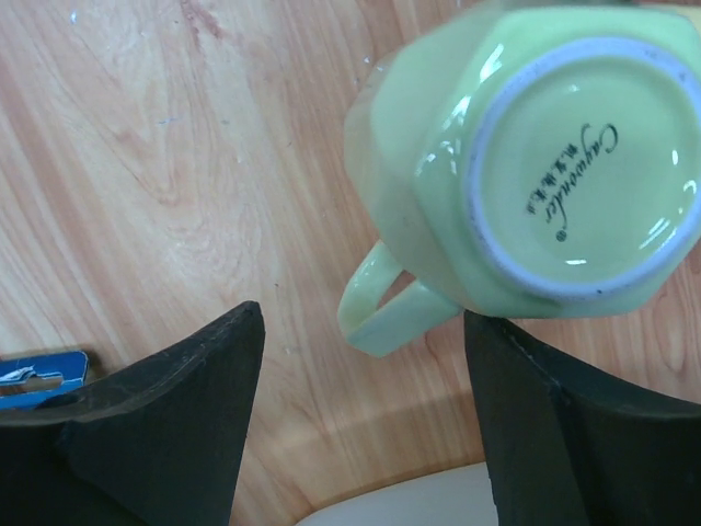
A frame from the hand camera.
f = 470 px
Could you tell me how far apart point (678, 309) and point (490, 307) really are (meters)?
Roughly 0.18 meters.
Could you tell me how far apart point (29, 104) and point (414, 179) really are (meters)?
Roughly 0.17 meters.
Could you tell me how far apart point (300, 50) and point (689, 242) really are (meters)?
Roughly 0.14 meters.
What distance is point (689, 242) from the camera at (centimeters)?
Its depth is about 9 centimeters.
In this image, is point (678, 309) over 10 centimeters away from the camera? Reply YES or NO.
YES
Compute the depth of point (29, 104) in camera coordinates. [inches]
About 7 inches from the camera.
